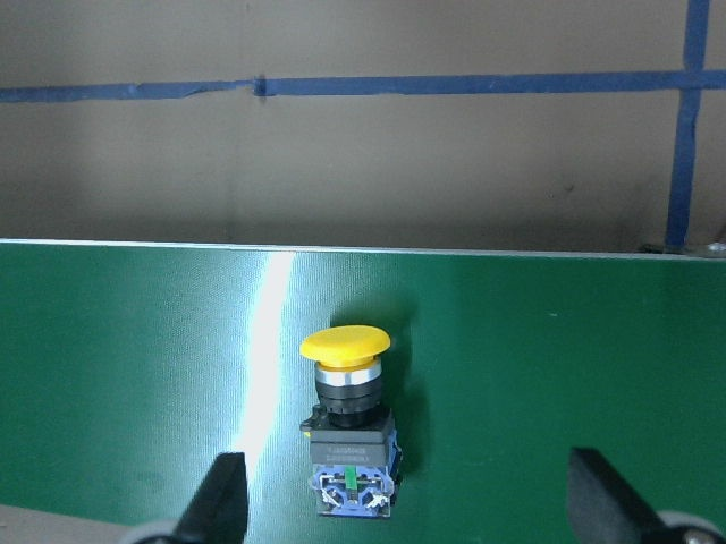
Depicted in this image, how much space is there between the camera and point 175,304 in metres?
0.267

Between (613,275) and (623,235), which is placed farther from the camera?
(623,235)

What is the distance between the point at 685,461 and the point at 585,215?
129 mm

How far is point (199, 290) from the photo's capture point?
26.4cm

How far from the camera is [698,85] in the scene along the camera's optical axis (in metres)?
0.269

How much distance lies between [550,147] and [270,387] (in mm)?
195

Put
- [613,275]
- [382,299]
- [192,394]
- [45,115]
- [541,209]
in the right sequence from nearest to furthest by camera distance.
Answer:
[613,275] → [382,299] → [192,394] → [541,209] → [45,115]

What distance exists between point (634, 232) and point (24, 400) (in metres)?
0.346

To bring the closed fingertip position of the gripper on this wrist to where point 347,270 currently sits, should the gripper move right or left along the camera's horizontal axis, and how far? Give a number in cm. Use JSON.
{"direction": "left", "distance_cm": 2.0}

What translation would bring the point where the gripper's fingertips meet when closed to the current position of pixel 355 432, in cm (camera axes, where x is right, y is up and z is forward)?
(-1.6, -1.0, 6.3)

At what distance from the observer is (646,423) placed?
0.739 feet

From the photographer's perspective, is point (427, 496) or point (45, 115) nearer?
point (427, 496)

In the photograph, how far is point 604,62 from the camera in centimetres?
27.7

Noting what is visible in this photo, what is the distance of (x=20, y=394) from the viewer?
11.49 inches

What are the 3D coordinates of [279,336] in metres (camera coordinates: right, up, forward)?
(-0.042, -0.031, 0.257)

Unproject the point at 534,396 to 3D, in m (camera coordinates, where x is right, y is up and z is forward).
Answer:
(0.075, -0.055, 0.234)

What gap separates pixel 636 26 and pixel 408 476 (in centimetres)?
25.6

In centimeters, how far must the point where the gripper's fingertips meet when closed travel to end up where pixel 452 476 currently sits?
9.6

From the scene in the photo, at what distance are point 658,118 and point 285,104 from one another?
20.6 centimetres

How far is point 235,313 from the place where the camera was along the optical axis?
26.1 centimetres

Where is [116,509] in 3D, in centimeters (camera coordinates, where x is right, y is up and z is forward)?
(-13.4, -12.8, 28.3)

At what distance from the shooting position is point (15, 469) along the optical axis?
0.296m

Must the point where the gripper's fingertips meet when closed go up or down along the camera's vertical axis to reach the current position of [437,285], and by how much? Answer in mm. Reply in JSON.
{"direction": "up", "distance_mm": 52}

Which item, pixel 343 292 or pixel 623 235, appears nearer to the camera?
pixel 343 292

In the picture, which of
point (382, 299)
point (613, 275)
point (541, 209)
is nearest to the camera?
point (613, 275)

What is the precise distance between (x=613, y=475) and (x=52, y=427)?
0.285 meters

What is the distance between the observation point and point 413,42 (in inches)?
11.70
